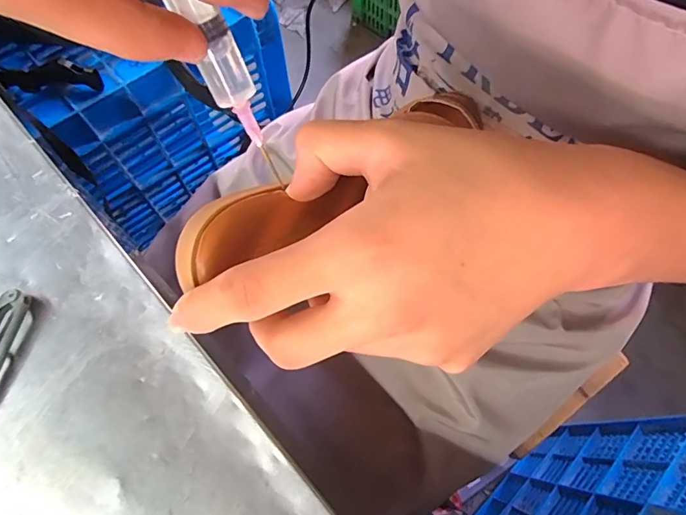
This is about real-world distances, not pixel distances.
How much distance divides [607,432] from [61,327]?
73.7cm

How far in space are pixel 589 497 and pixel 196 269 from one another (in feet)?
2.064

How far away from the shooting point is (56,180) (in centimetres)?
31.5

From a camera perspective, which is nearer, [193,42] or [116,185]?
[193,42]

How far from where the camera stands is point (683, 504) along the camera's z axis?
426 millimetres

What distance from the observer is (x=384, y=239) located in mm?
145

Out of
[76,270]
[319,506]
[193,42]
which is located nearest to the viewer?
[193,42]

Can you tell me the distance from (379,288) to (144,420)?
0.185 meters

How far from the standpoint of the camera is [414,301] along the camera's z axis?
0.148m

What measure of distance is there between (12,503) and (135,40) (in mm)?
252

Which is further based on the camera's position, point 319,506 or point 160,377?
point 160,377

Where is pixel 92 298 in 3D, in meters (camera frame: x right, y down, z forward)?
(-0.162, 0.026, 0.280)

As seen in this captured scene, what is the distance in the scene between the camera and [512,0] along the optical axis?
0.583 feet

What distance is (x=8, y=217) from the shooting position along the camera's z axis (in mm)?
304

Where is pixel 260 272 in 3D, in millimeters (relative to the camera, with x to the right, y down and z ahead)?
(-29, 5, 152)

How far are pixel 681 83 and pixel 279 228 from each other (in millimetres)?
168

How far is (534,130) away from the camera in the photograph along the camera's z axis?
26.9 centimetres

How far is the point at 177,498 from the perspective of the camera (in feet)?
0.768

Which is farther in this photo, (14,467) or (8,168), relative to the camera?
(8,168)

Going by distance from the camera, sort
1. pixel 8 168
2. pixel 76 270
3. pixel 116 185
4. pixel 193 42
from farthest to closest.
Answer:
pixel 116 185, pixel 8 168, pixel 76 270, pixel 193 42

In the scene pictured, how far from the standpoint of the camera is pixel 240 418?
0.817 ft

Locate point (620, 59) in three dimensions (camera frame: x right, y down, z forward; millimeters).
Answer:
(106, -75, 164)

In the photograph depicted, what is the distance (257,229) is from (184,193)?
0.571 metres
